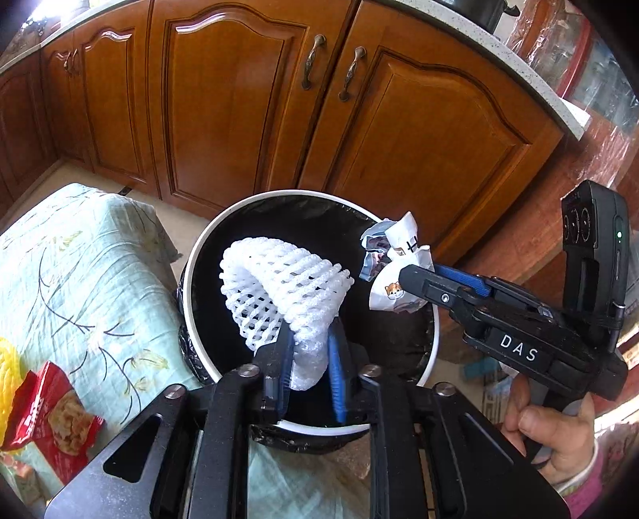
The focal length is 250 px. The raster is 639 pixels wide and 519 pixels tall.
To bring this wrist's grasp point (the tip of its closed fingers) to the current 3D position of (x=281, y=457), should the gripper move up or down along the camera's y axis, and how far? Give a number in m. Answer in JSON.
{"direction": "down", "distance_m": 0.096}

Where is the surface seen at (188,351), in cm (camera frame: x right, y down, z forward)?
(-8.1, 6.1, 14.6)

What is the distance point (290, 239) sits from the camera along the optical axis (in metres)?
0.248

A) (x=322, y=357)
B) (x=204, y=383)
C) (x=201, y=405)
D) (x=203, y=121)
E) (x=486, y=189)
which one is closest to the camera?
(x=201, y=405)

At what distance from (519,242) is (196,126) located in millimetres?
818

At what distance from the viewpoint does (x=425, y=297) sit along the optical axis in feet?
0.467

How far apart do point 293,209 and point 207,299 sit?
4.58 inches

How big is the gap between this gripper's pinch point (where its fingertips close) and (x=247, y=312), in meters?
0.037

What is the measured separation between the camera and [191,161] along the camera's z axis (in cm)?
57.7

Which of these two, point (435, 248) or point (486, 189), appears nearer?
point (486, 189)

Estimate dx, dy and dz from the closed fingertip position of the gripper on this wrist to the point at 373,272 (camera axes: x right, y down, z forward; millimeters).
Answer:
(50, -27, 50)

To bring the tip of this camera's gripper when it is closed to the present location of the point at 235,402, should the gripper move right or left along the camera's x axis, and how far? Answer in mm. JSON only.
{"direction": "left", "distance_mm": 21}

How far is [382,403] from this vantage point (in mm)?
61

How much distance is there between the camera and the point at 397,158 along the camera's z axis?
431mm

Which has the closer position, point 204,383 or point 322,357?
point 322,357

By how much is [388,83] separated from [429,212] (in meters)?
0.294

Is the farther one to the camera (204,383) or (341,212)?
(341,212)

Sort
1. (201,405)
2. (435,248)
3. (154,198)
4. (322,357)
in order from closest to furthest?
(201,405) < (322,357) < (435,248) < (154,198)

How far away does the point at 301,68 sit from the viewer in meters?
0.335

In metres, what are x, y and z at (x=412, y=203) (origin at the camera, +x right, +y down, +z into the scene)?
(0.229, -0.129, 0.495)

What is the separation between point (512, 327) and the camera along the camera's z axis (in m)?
0.075

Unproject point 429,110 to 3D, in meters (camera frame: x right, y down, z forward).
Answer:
(0.215, -0.267, 0.334)

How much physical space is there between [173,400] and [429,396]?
0.082m

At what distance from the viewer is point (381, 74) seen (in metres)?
0.318

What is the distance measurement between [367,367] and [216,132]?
58.2 centimetres

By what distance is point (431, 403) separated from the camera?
6.1 centimetres

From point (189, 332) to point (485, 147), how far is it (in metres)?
0.523
